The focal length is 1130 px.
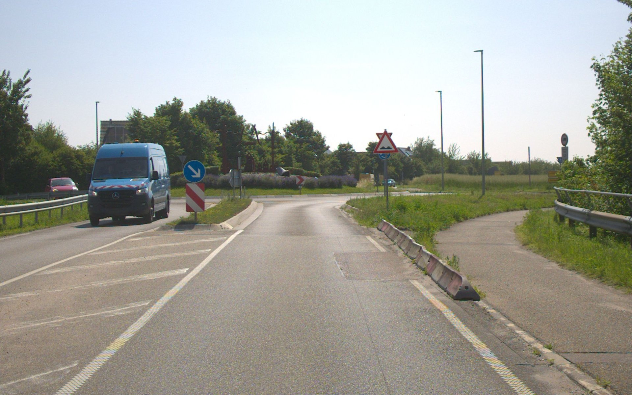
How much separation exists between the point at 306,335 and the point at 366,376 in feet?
6.90

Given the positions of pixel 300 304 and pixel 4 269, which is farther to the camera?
pixel 4 269

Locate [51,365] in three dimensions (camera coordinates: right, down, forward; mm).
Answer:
(-2094, 1359, 8987)

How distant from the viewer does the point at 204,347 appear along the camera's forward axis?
9932 mm

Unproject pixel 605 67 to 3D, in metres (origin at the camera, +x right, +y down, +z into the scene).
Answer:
(9.42, -4.05, 36.41)

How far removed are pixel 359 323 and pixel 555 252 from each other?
10.3 m

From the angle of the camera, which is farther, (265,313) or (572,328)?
(265,313)

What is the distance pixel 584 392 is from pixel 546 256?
13388mm

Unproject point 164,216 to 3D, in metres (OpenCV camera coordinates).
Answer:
(-4.80, 0.73, 36.20)

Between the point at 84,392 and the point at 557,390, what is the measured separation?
3339mm

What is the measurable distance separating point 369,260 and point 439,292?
5.01m

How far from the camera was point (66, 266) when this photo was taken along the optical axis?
1813 cm

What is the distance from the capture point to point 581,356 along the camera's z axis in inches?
365

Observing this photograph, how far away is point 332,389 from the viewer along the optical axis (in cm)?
795

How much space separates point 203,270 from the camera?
17.2m

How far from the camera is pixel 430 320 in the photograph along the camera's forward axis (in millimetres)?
11630

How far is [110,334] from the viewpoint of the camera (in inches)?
414

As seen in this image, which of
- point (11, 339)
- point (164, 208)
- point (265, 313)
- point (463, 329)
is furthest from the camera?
point (164, 208)

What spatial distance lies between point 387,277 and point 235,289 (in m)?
2.85

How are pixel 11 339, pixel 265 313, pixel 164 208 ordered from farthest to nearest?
pixel 164 208 → pixel 265 313 → pixel 11 339

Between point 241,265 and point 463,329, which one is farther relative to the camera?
point 241,265

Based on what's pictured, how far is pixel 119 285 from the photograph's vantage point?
15.1 meters

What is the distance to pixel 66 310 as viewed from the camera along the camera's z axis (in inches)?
486
